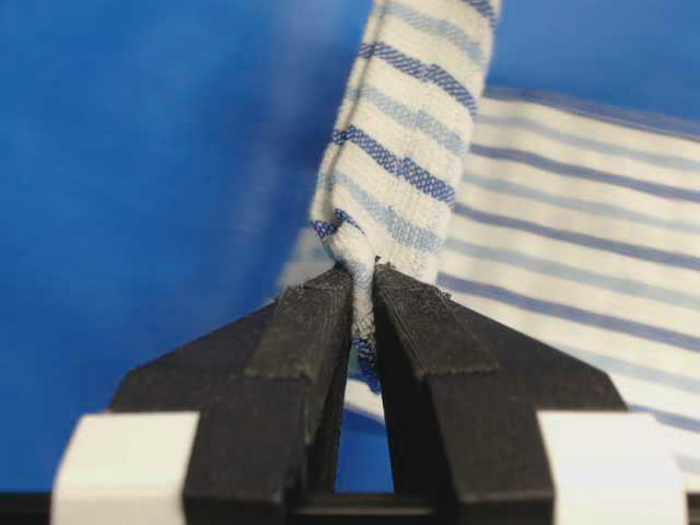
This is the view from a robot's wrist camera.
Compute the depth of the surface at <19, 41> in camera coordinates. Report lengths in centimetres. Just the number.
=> 30.6
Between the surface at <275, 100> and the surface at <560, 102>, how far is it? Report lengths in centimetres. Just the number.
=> 11.2
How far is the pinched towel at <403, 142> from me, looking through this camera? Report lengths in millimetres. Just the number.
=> 178
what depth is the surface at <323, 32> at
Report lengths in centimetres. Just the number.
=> 29.3
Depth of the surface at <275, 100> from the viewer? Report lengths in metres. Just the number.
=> 0.279
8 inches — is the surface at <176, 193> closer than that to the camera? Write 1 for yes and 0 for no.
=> 0
